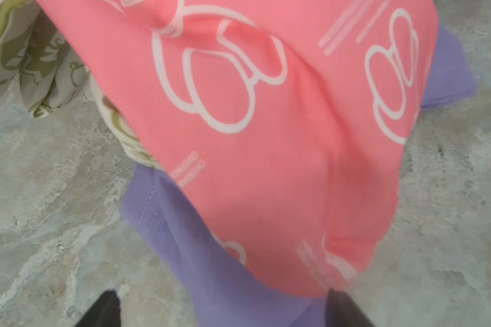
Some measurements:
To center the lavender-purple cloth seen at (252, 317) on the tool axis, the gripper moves 1.5 centimeters right and 6.3 centimeters down.
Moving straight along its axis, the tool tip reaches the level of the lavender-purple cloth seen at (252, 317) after 4.1 centimeters.
